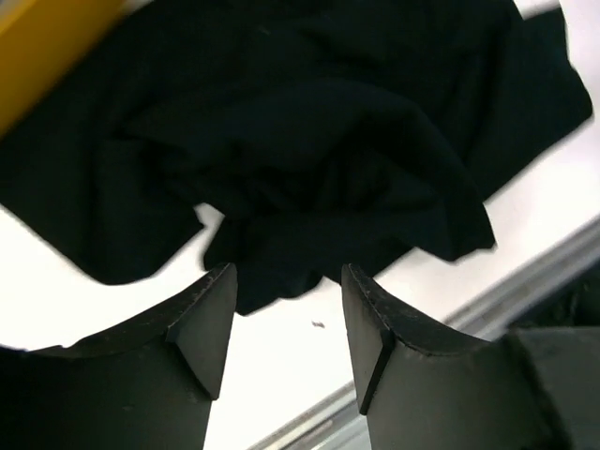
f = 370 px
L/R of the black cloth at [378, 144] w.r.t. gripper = right
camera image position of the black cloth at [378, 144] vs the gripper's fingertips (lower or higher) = higher
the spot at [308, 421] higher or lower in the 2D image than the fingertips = lower
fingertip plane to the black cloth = 158 millimetres
